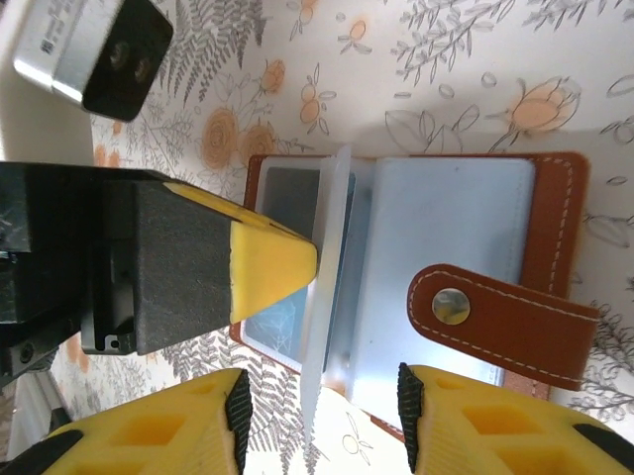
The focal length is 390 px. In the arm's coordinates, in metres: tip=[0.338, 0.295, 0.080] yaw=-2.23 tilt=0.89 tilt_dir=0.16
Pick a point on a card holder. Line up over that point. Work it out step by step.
Card holder: at (542, 187)
Spot straight below the gripper: (423, 354)
Error right in the image ≈ 0.041 m
Error up in the image ≈ 0.050 m
Image right, in the arm's axes = (cos(yaw), sin(yaw)) = (cos(-2.23), sin(-2.23)) = (-0.612, -0.790)
Image up, in the arm's axes = (-sin(yaw), cos(yaw)) = (0.790, -0.612)
Move = error right × image right + error up × image up = 0.041 × (-0.612, -0.790) + 0.050 × (0.790, -0.612) = (0.014, -0.063) m
Goal = tip + move = (0.338, 0.295) + (0.014, -0.063) = (0.352, 0.232) m
Length of the move = √(0.014² + (-0.063)²) = 0.065 m
Already lined up (within 0.02 m)? 0.065 ≥ 0.02, so no
